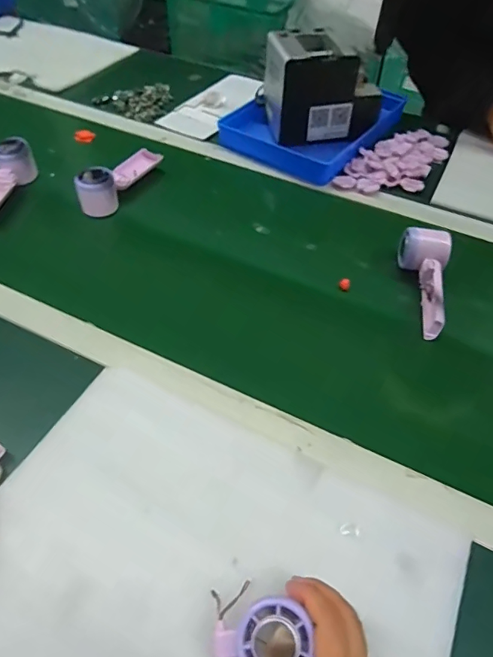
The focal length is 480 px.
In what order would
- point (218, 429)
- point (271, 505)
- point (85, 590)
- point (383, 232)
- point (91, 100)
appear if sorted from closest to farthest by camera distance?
1. point (85, 590)
2. point (271, 505)
3. point (218, 429)
4. point (383, 232)
5. point (91, 100)

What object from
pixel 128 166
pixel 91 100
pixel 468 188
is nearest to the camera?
pixel 128 166

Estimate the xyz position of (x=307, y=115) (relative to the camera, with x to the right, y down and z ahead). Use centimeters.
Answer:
(10.4, -36.7, 82.4)

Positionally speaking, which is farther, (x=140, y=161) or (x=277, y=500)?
(x=140, y=161)

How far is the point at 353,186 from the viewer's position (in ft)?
2.572

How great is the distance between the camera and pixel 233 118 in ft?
2.800

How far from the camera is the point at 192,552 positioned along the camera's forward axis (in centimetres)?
41.0

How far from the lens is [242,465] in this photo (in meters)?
0.464

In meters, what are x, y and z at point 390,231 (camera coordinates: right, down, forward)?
(0.204, -0.138, 0.680)

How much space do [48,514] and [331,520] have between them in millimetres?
255

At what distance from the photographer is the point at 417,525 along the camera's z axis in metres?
0.429

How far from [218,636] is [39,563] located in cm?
16.7

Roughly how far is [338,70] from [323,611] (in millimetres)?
761

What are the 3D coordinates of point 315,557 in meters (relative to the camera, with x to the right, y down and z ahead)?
(0.058, 0.196, 0.409)

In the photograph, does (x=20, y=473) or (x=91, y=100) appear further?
(x=91, y=100)

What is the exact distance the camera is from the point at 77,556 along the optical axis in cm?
41.0

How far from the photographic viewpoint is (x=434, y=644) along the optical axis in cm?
37.2

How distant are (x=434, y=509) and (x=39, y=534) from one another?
35.6 cm

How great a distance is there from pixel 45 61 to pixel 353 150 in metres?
0.862

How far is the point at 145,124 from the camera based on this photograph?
2.984 ft

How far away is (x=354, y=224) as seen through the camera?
70.0cm

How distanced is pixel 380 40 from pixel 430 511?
2.543 feet

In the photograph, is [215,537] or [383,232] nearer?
[215,537]
